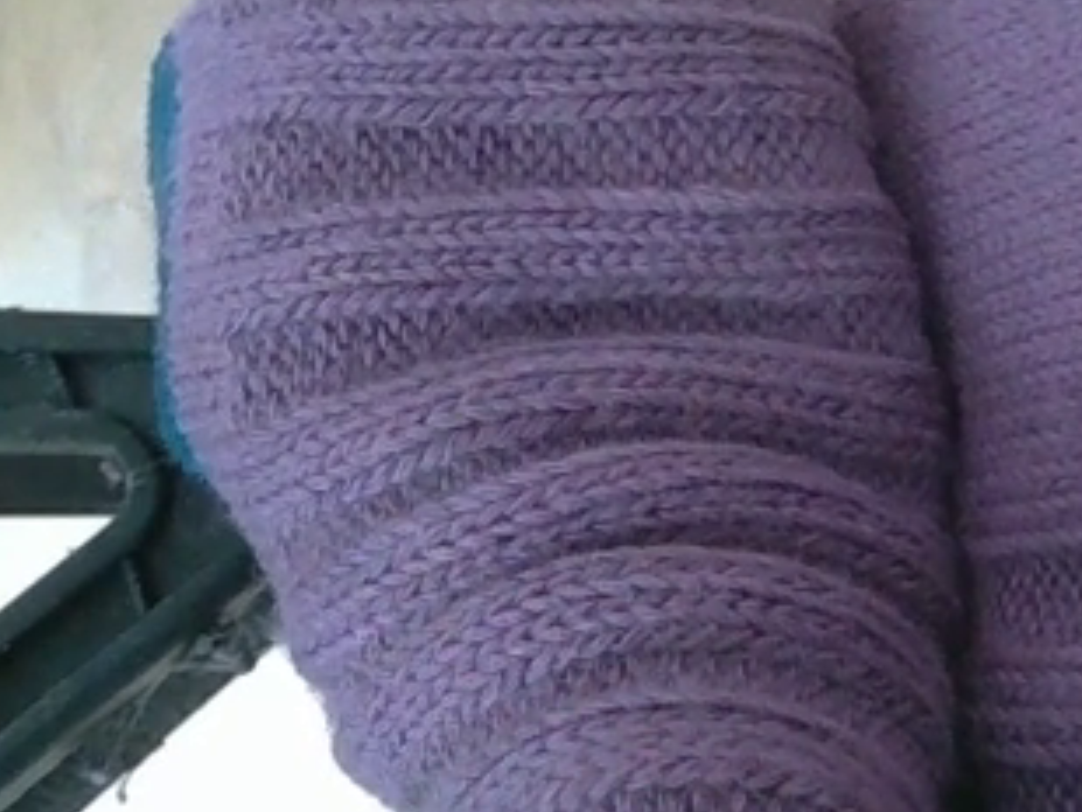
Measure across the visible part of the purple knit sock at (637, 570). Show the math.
Physical span ≈ 3.9 cm
Edge pixels: (308, 678), (944, 471)
Span in pixels = √((944 - 308)² + (678 - 471)²) = 669 px
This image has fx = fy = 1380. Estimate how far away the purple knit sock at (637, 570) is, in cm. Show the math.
Distance from the camera = focal length × physical span / span in pixels = 1380 × 3.9 / 669 = 8.0 cm
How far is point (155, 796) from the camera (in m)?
0.23
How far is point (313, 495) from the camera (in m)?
0.07
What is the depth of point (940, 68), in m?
0.09
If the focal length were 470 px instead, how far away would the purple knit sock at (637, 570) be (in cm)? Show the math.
Distance from the camera = focal length × physical span / span in pixels = 470 × 3.9 / 669 = 2.7 cm
